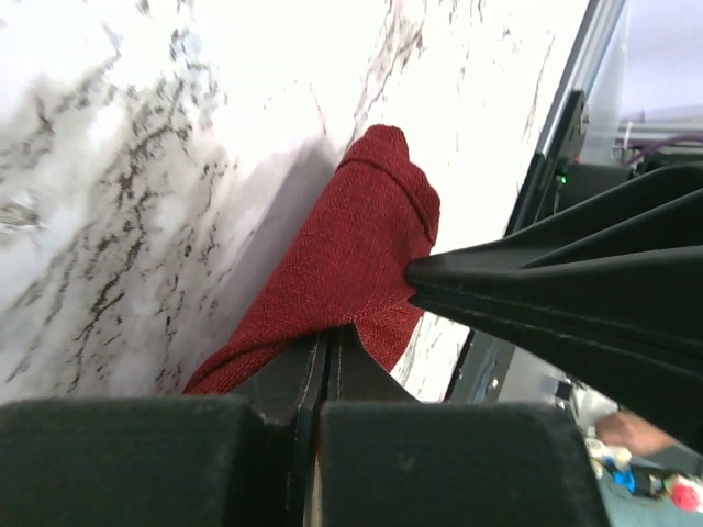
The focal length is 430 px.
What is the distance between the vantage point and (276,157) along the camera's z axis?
0.131 metres

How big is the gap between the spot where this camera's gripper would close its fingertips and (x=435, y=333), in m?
0.131

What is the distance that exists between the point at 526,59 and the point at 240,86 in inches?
9.58

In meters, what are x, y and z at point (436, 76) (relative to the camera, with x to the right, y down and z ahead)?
(0.038, -0.089, 0.197)

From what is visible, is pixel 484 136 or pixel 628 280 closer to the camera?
pixel 628 280

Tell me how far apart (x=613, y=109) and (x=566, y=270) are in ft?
2.085

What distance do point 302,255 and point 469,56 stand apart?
0.163m

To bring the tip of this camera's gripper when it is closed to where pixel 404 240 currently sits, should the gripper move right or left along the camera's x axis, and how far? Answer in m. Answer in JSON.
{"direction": "right", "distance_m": 0.021}

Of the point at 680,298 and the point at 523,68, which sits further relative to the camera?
the point at 523,68

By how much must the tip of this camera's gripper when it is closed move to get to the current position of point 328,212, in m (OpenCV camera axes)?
(-0.001, -0.035, -0.027)

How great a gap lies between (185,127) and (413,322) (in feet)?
0.350

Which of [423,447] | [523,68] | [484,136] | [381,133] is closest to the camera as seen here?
[423,447]

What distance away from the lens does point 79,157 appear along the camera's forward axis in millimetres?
89

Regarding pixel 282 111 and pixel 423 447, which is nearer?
pixel 423 447

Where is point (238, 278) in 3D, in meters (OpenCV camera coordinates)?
(-0.035, 0.003, 0.130)

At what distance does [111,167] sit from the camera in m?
0.094

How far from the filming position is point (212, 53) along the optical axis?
0.352 feet

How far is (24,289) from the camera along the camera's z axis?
8.6 centimetres

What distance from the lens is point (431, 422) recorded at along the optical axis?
33mm

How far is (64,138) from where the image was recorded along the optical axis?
0.086 meters

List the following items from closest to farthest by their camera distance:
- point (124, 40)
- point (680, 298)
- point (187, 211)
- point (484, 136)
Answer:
point (680, 298)
point (124, 40)
point (187, 211)
point (484, 136)

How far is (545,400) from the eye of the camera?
27.07 inches

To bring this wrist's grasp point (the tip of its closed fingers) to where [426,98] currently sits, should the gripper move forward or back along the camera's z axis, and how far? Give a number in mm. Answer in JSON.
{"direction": "forward", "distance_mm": 45}

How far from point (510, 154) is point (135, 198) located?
267mm

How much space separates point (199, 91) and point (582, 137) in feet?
1.454

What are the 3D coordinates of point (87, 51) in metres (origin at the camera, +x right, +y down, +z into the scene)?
(-0.054, -0.044, 0.085)

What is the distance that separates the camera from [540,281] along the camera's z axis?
0.091 m
